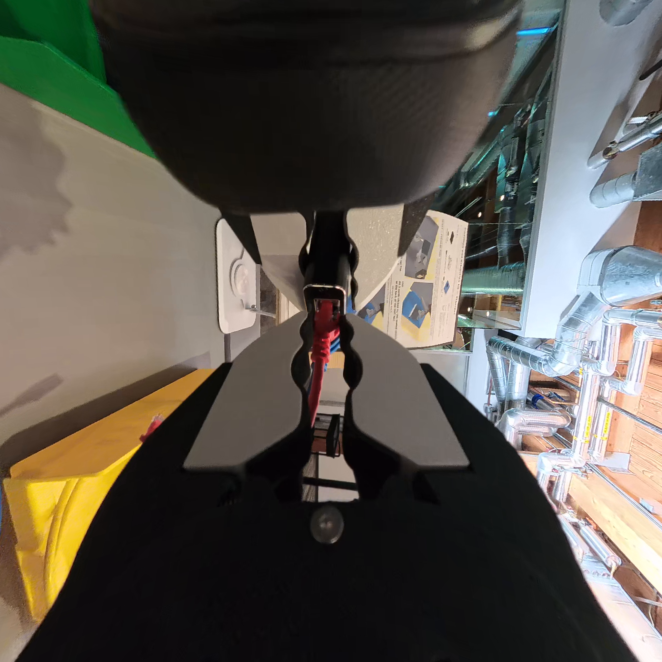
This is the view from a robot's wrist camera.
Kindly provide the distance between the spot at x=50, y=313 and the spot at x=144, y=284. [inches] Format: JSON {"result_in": 4.6}
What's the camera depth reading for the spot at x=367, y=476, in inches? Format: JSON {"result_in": 2.9}
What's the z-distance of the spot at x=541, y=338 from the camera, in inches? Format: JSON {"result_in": 102.3}
